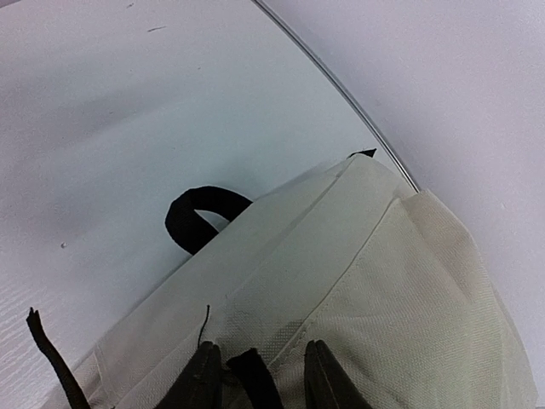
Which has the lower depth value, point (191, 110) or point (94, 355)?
point (94, 355)

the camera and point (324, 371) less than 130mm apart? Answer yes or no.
yes

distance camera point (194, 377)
around 70mm

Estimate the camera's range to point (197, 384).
around 69mm

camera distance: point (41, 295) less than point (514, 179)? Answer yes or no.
yes

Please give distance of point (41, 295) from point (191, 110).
around 207mm

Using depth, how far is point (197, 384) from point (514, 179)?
around 424mm

